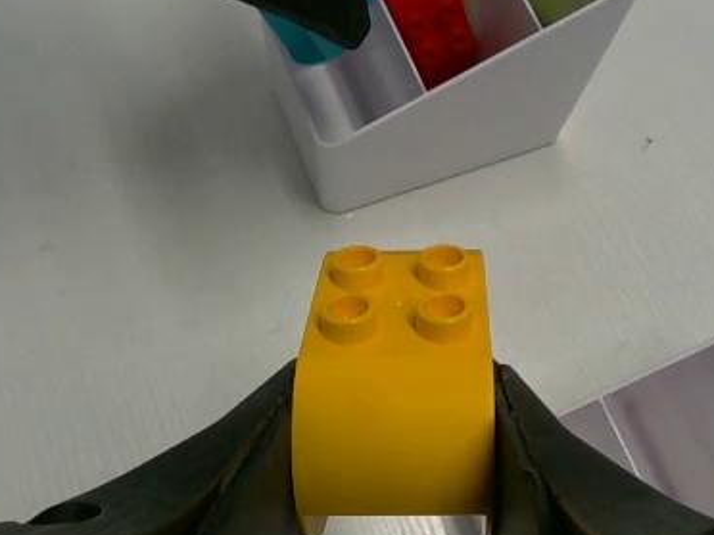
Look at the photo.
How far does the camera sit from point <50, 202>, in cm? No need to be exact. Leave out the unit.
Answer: 40
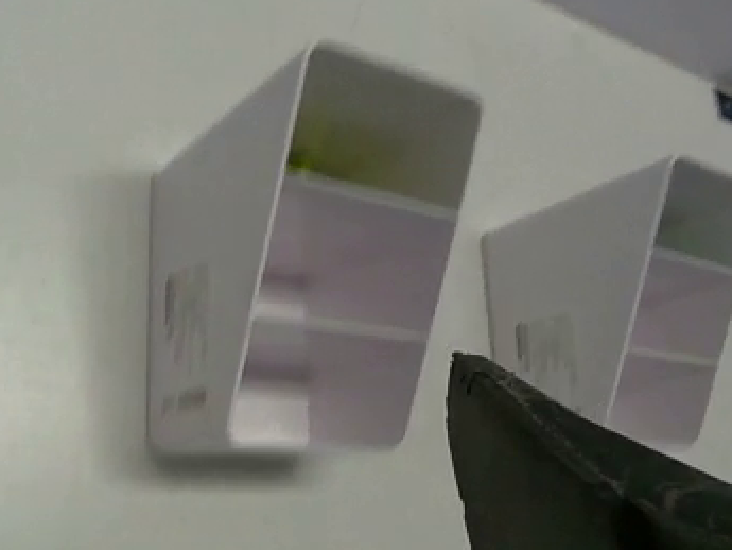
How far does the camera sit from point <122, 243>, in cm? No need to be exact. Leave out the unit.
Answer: 39
